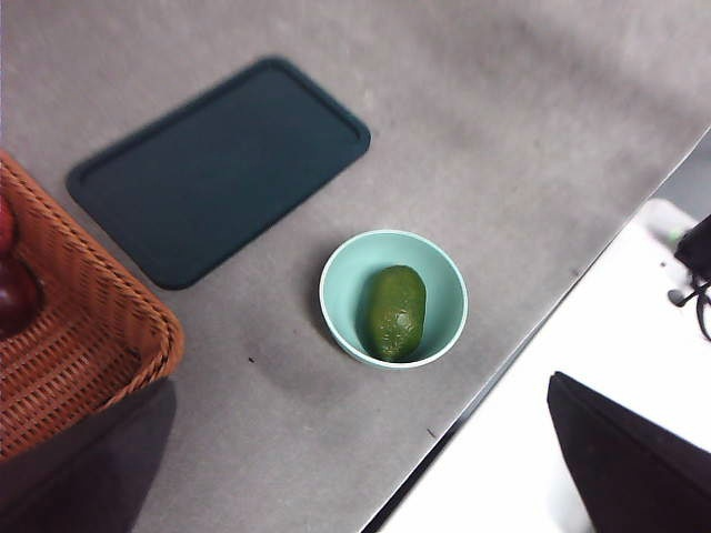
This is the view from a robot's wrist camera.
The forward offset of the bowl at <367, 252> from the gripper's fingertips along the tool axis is 31.7cm.
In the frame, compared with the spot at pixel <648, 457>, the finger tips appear higher.
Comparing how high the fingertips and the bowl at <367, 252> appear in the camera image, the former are lower.
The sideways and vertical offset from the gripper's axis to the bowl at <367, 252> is 0.2cm to the right and 7.3cm down.
